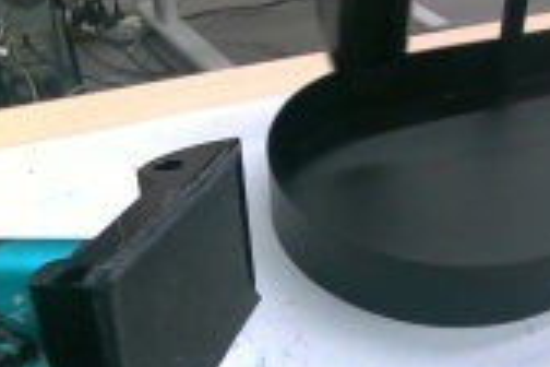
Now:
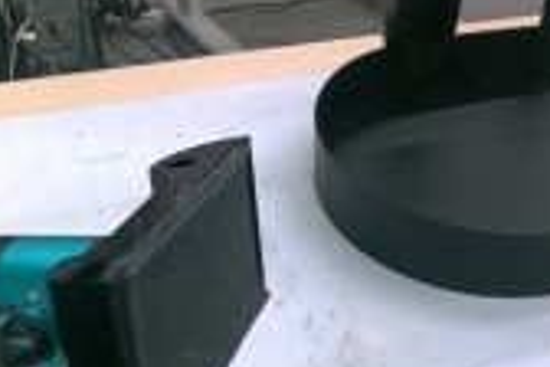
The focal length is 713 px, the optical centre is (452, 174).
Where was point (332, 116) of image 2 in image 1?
[285, 143]
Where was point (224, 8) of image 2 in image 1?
[201, 12]
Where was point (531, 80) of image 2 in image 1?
[494, 93]
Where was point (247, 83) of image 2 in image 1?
[204, 109]
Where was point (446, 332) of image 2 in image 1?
out of view
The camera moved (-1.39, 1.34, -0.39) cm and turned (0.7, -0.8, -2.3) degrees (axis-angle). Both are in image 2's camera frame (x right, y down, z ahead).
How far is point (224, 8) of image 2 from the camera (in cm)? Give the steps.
In image 1: (201, 12)
Lens distortion: small
Without the rotation = (201, 12) rotated by (-0.7, 0.8, 2.3) degrees = (219, 12)
Shift in x = 219 - 224 = -5 px, too small to triangulate
Depth by eye ≈ 194.3 cm
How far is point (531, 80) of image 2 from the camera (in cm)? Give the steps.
In image 1: (494, 93)
Lens distortion: small
Without the rotation = (494, 93) rotated by (-0.7, 0.8, 2.3) degrees = (507, 104)
Shift in x = 507 - 531 = -24 px
Pixels from centre = 507 - 452 = 55 px
Depth = (focal length · move right - pixels from centre · move ahead) / shift = (713 · (-1.39) - 55 · (-0.39)) / (-24) = (-991.07 - (-21.45)) / (-24) = -969.62 / (-24) = 40.4 cm
